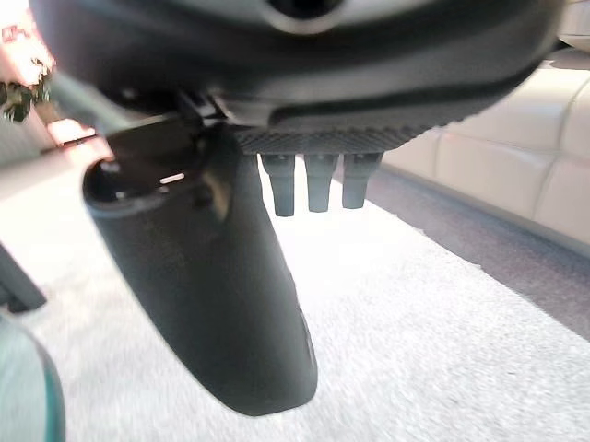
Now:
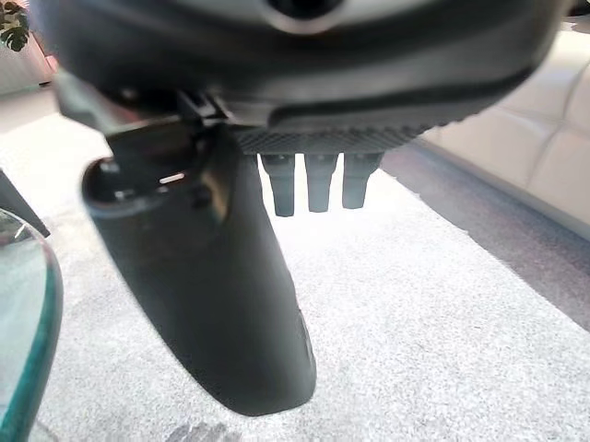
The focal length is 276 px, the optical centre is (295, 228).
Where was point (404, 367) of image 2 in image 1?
[442, 430]
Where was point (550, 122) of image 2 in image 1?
[547, 153]
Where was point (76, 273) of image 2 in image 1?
[75, 343]
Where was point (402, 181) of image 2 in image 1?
[403, 218]
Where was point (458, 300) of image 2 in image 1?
[485, 343]
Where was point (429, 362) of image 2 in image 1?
[468, 420]
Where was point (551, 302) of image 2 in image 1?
[583, 336]
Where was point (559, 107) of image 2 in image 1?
[550, 138]
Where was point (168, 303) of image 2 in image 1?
on the gripper
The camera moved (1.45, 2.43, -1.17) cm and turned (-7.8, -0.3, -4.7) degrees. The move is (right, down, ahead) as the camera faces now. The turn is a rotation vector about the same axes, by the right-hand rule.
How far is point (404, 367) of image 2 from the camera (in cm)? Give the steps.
Match in image 1: (442, 430)
Lens distortion: small
With the camera's turn undone = (442, 430) rotated by (7.8, 0.3, 4.7) degrees = (417, 388)
Parallax in y = 388 - 367 = 21 px
Pixels from centre = 388 - 228 = 160 px
Depth = (focal length · move down - pixels from centre · move ahead) / parallax = (276 · 2.43 - 160 · (-1.17)) / 21 = (670.68 - (-187.2)) / 21 = 857.88 / 21 = 40.9 cm
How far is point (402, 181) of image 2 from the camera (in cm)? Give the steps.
Match in image 1: (403, 218)
Lens distortion: small
With the camera's turn undone = (403, 218) rotated by (7.8, 0.3, 4.7) degrees = (408, 189)
Parallax in y = 189 - 181 = 8 px, too small to triangulate
Depth by eye ≈ 81.4 cm
